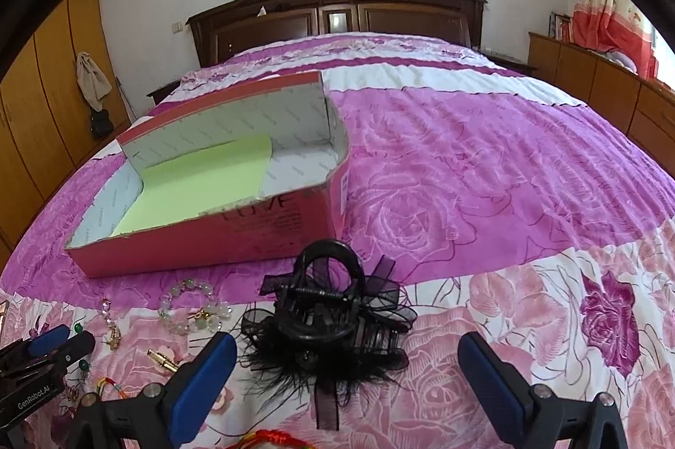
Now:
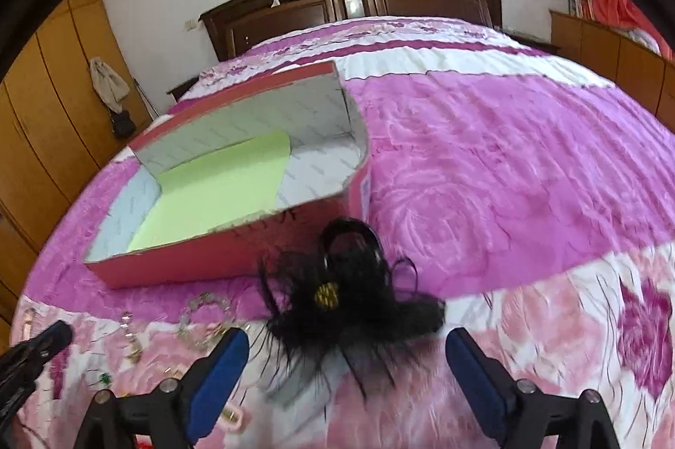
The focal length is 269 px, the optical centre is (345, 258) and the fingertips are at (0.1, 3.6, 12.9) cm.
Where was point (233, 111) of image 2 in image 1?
[220, 112]
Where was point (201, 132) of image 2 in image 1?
[187, 130]
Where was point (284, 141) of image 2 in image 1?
[266, 144]
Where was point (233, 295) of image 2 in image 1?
[216, 282]
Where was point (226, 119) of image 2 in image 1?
[212, 119]
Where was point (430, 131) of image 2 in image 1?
[403, 141]
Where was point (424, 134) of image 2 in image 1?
[397, 143]
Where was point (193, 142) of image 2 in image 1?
[179, 139]
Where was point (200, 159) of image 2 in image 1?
[183, 157]
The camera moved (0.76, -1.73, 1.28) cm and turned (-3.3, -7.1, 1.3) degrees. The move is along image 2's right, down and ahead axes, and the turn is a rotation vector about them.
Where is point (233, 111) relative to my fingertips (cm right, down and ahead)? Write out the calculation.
In image 1: (220, 112)
Lens distortion: too large to triangulate
Estimated depth ≈ 22.3 cm
Right of the camera ≈ -11.2 cm
Down from the camera ≈ -14.8 cm
From the fingertips = (right, down, depth) − fingertips = (-11.2, -14.8, 22.3) − (0.1, 3.6, 12.9) = (-11.3, -18.4, 9.4) cm
Between the fingers? no
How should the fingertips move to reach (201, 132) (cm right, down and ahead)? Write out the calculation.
In image 1: (187, 130)
Lens distortion: too large to triangulate
Estimated depth ≈ 23.8 cm
Right of the camera ≈ -15.7 cm
Down from the camera ≈ -13.8 cm
From the fingertips = (right, down, depth) − fingertips = (-15.7, -13.8, 23.8) − (0.1, 3.6, 12.9) = (-15.8, -17.4, 10.9) cm
Between the fingers? no
